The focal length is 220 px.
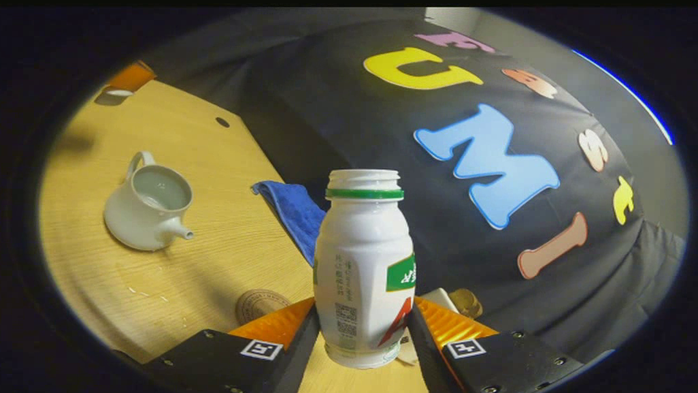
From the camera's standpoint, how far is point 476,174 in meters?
0.444

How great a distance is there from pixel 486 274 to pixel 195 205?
592 millimetres

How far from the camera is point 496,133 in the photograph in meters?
0.433

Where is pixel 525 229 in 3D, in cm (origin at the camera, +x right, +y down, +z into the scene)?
(43.0, 6.5, 41.8)

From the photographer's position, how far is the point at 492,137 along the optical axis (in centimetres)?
43.4

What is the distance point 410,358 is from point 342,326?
0.910 feet

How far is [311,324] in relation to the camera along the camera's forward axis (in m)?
0.104

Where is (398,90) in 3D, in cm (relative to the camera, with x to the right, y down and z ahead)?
(11.5, -30.2, 48.6)

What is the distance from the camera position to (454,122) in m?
0.451

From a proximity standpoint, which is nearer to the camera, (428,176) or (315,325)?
(315,325)

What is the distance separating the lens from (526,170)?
16.59 inches

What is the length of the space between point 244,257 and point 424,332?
21.6 cm

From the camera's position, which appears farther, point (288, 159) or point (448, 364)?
point (288, 159)

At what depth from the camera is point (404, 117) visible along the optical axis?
0.477m

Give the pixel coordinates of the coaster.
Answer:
(259, 304)

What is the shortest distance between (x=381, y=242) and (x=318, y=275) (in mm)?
40

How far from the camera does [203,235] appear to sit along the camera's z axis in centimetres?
20.3

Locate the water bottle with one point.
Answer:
(364, 263)

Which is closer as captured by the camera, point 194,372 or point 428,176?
point 194,372

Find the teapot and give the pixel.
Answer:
(148,209)

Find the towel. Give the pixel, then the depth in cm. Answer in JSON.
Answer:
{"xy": [292, 212], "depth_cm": 37.9}
